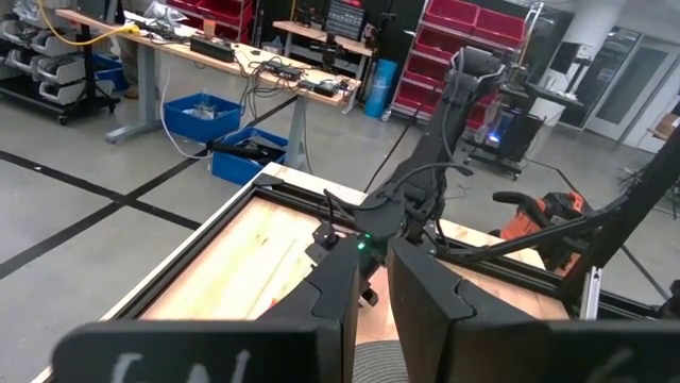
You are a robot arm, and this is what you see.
(1) In three-dimensional space, how far apart are pixel (119, 60) and pixel (138, 250)?
1. 2.33 meters
2. 16.98 meters
3. 4.52 meters
4. 8.76 meters
Solution: 1
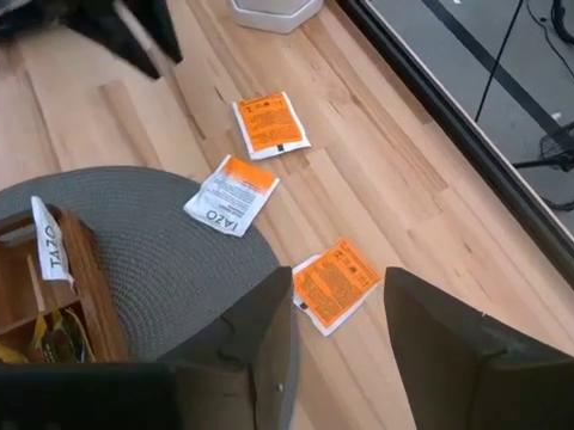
(2) In three-dimensional space, how far apart are pixel (226, 318) and pixel (476, 387)?
1. 0.04 meters
2. 0.09 meters
Solution: 1
